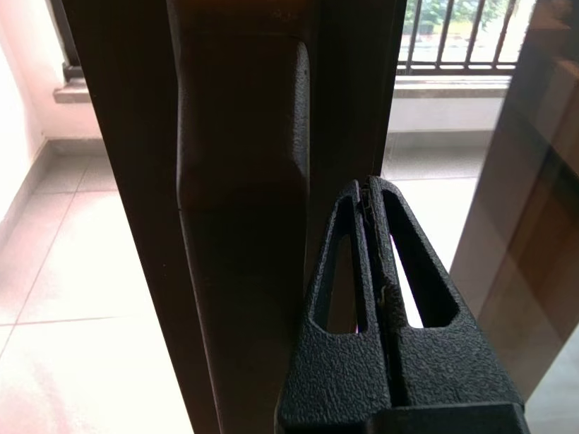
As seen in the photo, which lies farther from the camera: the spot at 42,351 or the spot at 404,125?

spot at 404,125

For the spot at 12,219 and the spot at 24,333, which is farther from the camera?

spot at 12,219

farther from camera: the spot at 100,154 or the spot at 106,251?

spot at 100,154

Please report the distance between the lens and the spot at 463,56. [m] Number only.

1.95

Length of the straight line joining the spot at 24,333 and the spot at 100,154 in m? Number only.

0.81

